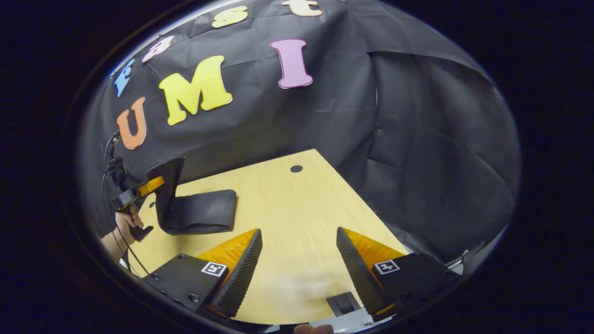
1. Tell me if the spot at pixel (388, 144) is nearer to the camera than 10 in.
no
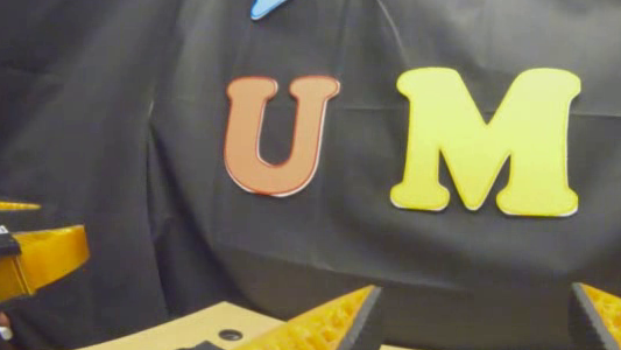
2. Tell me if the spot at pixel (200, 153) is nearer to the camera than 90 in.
yes
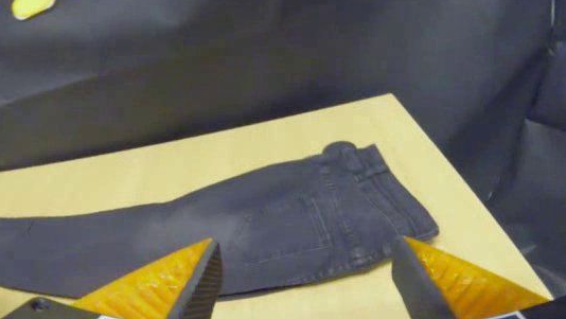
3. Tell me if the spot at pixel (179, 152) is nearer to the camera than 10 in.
no
